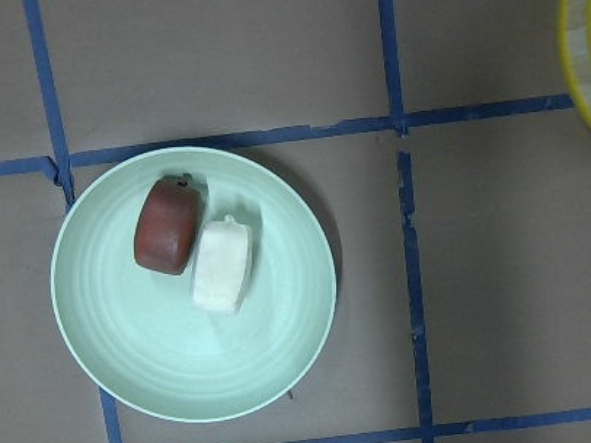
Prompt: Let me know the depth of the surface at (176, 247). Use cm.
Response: 45.1 cm

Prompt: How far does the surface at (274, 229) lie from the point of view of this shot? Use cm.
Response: 48.8 cm

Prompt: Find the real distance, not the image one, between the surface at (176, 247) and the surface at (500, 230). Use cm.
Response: 23.2 cm

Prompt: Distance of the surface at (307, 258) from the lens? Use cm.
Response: 48.4 cm

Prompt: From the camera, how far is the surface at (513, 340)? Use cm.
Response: 50.1 cm

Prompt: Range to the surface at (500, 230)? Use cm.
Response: 48.9 cm

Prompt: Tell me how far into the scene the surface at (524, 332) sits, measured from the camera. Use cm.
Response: 50.0 cm

